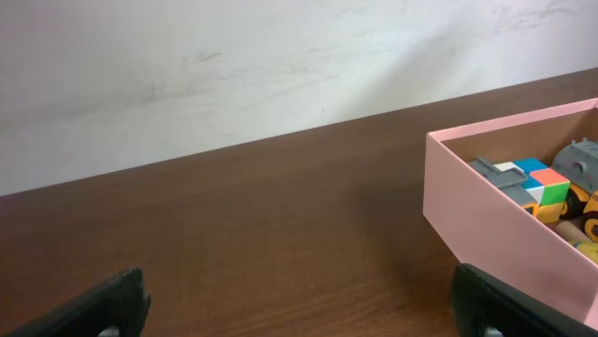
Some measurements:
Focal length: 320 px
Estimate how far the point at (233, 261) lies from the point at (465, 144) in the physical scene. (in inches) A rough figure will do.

11 inches

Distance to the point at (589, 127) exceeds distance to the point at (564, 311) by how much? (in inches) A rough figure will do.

6 inches

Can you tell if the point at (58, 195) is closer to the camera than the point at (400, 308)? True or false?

False

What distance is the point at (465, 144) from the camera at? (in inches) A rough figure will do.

13 inches

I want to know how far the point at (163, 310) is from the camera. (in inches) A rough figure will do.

12 inches

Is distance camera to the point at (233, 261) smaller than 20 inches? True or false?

True

